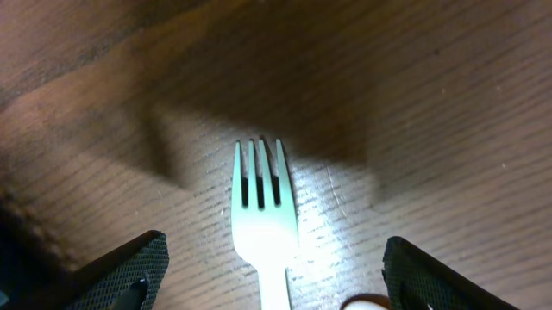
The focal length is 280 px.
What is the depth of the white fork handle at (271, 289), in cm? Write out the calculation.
Physical span ≈ 1.4 cm
Edges: (259, 291), (288, 288)
Span in the image = sqrt((288 - 259)^2 + (291 - 288)^2) = 29 px
Distance = focal length * physical span / span in the image = 280 * 1.4 / 29 = 13.5 cm
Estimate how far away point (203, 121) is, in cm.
10.6
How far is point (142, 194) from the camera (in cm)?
11.8
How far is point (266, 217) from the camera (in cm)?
10.6
